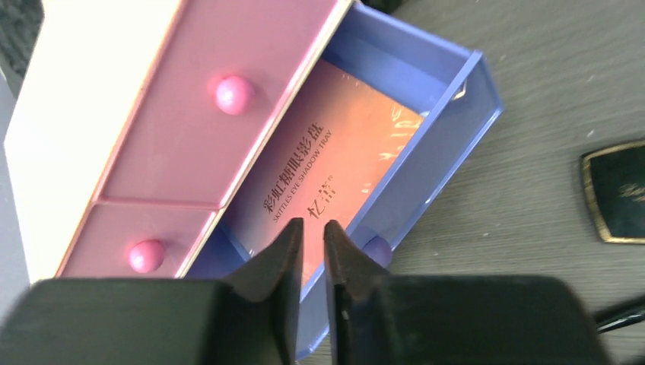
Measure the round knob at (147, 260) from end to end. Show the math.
Physical span ≈ 1.8 cm
Endpoints: (144, 241), (149, 271)
Span in the image = √((149 - 144)² + (271 - 241)²) = 30 px
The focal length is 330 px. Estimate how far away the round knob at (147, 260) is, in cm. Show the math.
Distance = focal length × physical span / span in the image = 330 × 1.8 / 30 = 19.8 cm
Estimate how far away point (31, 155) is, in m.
0.216
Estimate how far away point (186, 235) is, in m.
0.215
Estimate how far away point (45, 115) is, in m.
0.210
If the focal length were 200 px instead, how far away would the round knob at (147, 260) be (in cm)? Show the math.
Distance = focal length × physical span / span in the image = 200 × 1.8 / 30 = 12.0 cm
